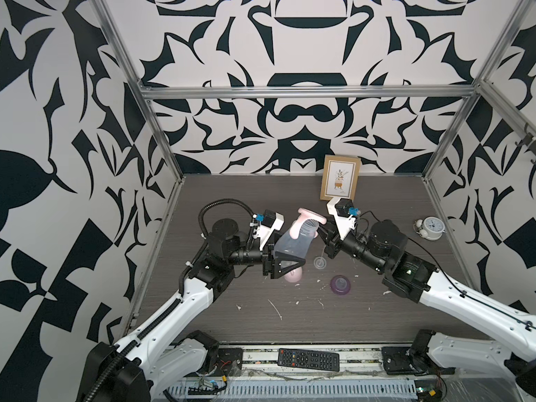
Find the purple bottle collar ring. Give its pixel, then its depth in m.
(339, 284), 0.876 m
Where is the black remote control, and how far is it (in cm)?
(317, 360), 74.5 cm
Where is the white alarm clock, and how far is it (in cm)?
(432, 228), 100.1 cm
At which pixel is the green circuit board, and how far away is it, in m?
(428, 391), 0.722 m
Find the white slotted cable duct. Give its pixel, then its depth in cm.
(396, 388), 71.8 cm
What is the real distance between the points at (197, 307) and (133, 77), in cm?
81.0
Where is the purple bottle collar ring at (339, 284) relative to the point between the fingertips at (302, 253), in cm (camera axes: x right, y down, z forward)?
13.3, 14.4, 21.7
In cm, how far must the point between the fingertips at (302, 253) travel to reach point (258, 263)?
11.4
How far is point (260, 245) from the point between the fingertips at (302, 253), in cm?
11.4
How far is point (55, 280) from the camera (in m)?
0.618
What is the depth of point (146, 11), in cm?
76.5
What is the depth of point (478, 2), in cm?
75.1
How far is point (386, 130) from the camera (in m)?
1.098
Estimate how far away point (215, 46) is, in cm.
83.9
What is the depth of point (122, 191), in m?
0.876
